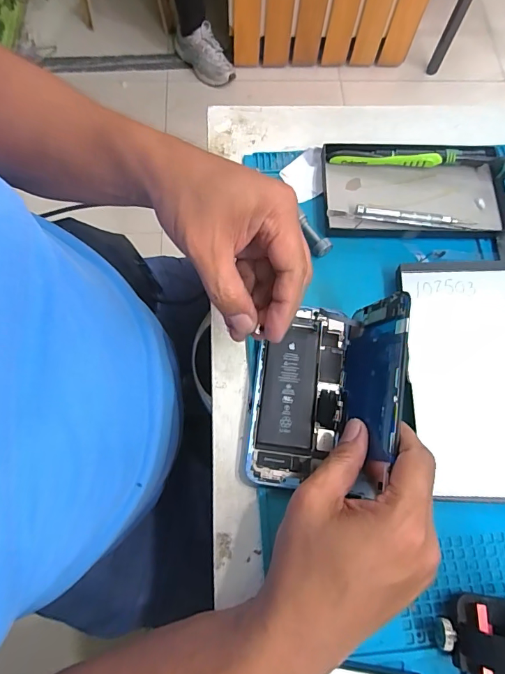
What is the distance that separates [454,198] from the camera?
40.2 centimetres

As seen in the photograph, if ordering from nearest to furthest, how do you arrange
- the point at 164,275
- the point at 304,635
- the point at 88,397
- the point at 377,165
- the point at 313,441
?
the point at 304,635, the point at 88,397, the point at 313,441, the point at 377,165, the point at 164,275

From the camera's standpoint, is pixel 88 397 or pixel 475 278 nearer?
pixel 88 397

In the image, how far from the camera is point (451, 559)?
12.32 inches

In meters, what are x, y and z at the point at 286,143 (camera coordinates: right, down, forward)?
(0.037, -0.207, 0.433)

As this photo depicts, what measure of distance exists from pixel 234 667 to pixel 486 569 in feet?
0.660

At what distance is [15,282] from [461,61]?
73.53 inches

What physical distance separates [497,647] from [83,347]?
1.032 ft

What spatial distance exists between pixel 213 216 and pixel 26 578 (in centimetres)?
24.0

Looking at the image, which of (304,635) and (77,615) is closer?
(304,635)

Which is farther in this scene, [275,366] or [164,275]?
[164,275]

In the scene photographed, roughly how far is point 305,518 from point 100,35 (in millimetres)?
2001

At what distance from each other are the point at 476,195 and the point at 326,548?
355 mm

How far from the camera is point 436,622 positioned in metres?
0.300

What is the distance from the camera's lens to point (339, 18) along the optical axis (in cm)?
135.8

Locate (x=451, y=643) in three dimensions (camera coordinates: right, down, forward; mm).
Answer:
(132, 201, 279)

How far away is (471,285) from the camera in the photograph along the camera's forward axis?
0.367 metres

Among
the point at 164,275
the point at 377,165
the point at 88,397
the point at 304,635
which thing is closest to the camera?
the point at 304,635

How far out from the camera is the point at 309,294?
0.381m

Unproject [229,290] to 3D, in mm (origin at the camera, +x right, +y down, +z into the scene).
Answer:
(-14, -31, 265)

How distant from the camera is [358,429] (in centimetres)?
29.1

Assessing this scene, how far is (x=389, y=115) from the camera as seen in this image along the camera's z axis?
1.445 feet

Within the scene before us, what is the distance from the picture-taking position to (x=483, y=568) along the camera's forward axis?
312 mm
